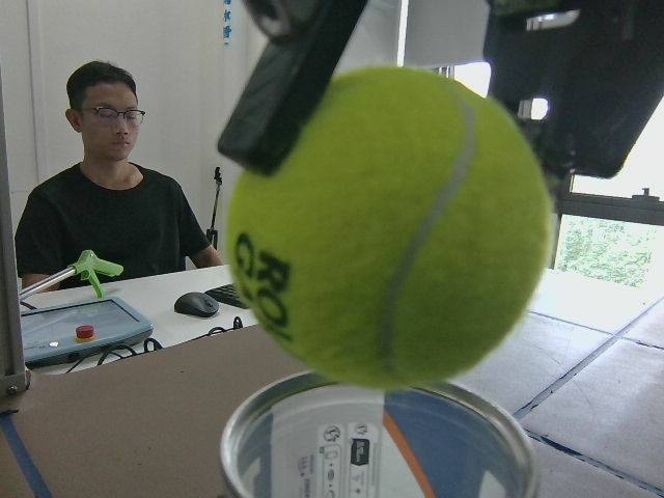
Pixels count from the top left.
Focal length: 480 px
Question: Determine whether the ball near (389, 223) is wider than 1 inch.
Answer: yep

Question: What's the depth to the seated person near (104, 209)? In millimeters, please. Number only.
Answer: 1387

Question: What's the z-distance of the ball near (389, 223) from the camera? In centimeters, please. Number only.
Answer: 8.2

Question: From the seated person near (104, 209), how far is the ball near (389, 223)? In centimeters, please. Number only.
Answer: 147.0

